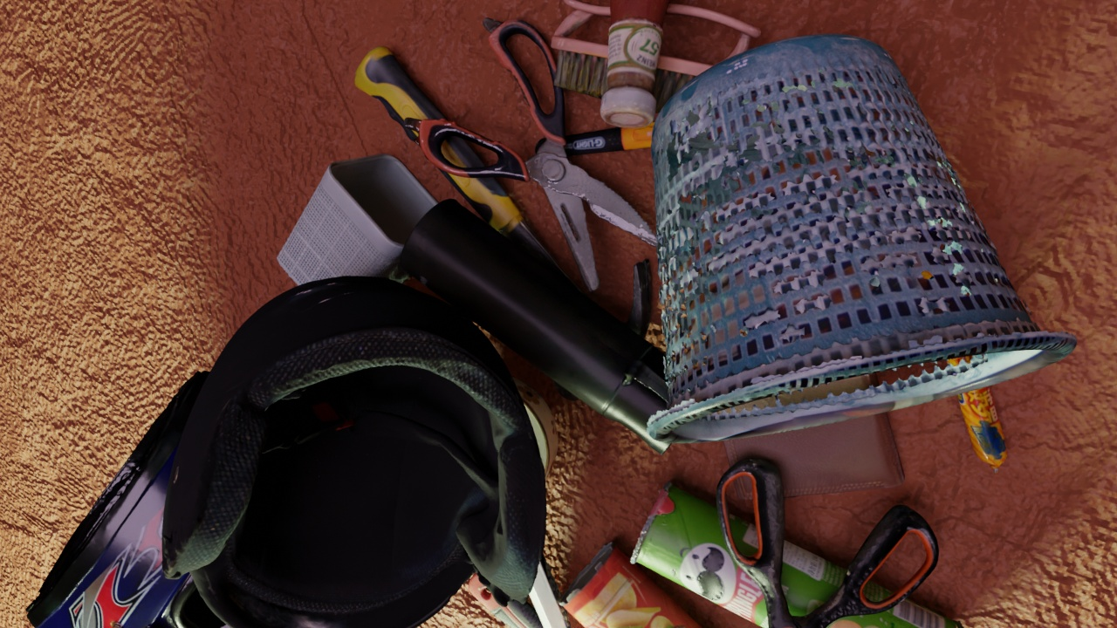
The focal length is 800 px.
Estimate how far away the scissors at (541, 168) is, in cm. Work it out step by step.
Opposite edges: (489, 27), (655, 242)
True size across the view ≈ 20.5 cm
Apparent size = sqrt((655 - 489)^2 + (242 - 27)^2) = 272 px
Depth = focal length * true size / apparent size = 800 * 20.5 / 272 = 60.3 cm
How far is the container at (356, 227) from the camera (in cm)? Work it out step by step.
Opposite edges: (380, 154), (298, 285)
True size across the view ≈ 13.0 cm
Apparent size = sqrt((380 - 298)^2 + (285 - 154)^2) = 155 px
Depth = focal length * true size / apparent size = 800 * 13.0 / 155 = 67.1 cm
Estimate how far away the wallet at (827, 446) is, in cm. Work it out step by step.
Opposite edges: (729, 464), (890, 424)
True size across the view ≈ 12.3 cm
Apparent size = sqrt((890 - 729)^2 + (464 - 424)^2) = 166 px
Depth = focal length * true size / apparent size = 800 * 12.3 / 166 = 59.3 cm
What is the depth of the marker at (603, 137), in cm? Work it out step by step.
Opposite edges: (565, 145), (652, 135)
True size across the view ≈ 6.6 cm
Apparent size = sqrt((652 - 565)^2 + (145 - 135)^2) = 88 px
Depth = focal length * true size / apparent size = 800 * 6.6 / 88 = 60.0 cm
